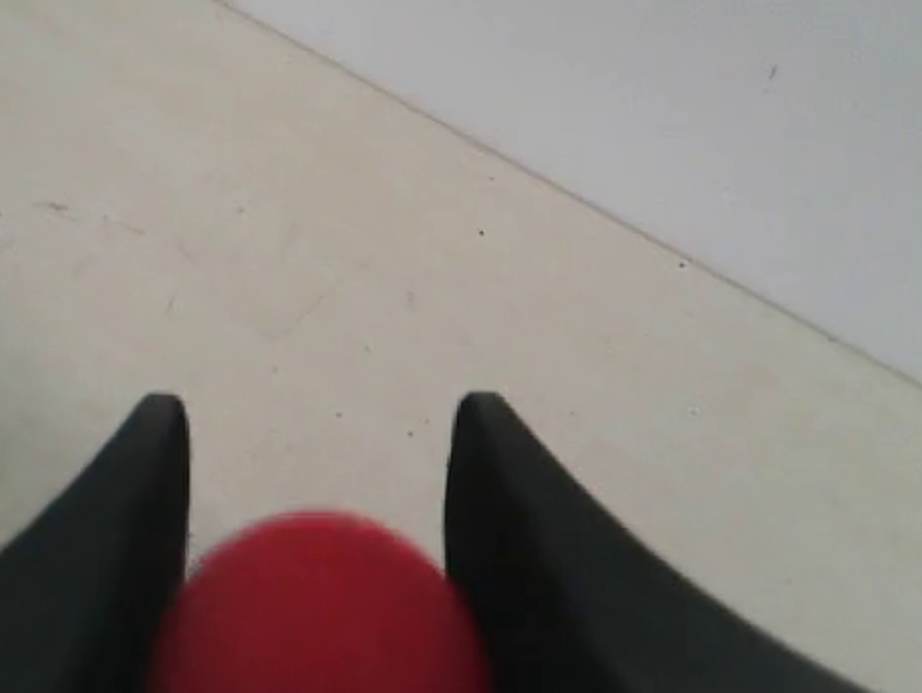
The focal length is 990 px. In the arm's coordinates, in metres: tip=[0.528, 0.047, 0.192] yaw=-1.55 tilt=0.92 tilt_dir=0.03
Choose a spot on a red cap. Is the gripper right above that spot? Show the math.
Red cap: pixel (317, 623)
Spot straight below the gripper: (311, 687)
Offset right in the picture ≈ 0.000 m
Offset up in the picture ≈ -0.022 m, after correcting for the viewing angle (in raw pixels, the point is above the landing spot)
Picture right, in the arm's axes = (cos(yaw), sin(yaw)) = (cos(-1.55), sin(-1.55)) = (0.021, -1.000)
Picture up, in the arm's axes = (-sin(yaw), cos(yaw)) = (1.000, 0.021)
Move = offset right × picture right + offset up × picture up = 0.000 × (0.021, -1.000) + (-0.022) × (1.000, 0.021) = (-0.022, 0.000) m
Target = tip + move = (0.528, 0.047) + (-0.022, 0.000) = (0.506, 0.047) m
Length of the move = √((-0.022)² + 0.000²) = 0.022 m
Lined up (within 0.02 m)? 0.022 ≥ 0.02, so no
